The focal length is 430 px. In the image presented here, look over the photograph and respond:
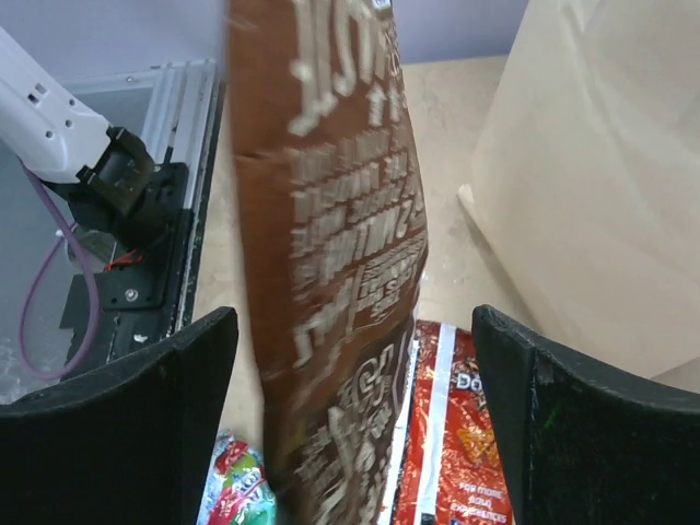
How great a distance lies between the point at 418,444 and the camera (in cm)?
37.2

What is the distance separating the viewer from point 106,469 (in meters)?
0.073

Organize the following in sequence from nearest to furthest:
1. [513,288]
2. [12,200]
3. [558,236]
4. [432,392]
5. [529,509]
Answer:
[529,509], [558,236], [432,392], [513,288], [12,200]

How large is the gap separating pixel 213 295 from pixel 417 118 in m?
0.339

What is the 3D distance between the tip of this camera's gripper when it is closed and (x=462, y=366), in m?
0.286

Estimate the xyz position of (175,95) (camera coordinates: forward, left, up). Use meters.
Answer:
(0.619, 0.264, 0.251)

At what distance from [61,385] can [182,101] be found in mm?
626

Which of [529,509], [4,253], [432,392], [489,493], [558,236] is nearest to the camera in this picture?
[529,509]

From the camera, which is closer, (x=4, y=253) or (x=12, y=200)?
(x=4, y=253)

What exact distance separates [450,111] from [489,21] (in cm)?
14.9

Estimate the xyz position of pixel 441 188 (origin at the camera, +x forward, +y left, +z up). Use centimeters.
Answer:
(50.8, -9.9, 9.4)

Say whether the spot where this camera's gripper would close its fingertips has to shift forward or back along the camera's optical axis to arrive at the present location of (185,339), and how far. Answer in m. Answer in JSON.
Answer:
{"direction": "back", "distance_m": 0.040}

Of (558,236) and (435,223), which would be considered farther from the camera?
(435,223)

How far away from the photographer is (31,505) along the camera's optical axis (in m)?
0.060

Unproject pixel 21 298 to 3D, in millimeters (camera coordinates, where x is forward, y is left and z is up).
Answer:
(491, 389, -35)

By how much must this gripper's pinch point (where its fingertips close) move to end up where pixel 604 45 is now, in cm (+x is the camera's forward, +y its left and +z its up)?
(7.2, -13.0, 13.2)

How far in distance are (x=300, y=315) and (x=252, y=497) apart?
1.092 ft

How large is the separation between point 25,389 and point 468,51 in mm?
699

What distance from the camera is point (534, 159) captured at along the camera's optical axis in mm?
317

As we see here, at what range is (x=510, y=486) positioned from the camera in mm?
115

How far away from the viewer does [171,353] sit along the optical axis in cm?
10.0

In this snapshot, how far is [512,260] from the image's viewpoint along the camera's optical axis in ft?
1.347

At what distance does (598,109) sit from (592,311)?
0.516ft

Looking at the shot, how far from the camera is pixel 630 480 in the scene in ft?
0.213

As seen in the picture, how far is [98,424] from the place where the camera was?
0.231ft

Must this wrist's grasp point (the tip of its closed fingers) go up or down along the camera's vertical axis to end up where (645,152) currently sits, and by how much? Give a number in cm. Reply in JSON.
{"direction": "up", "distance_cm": 7.6}
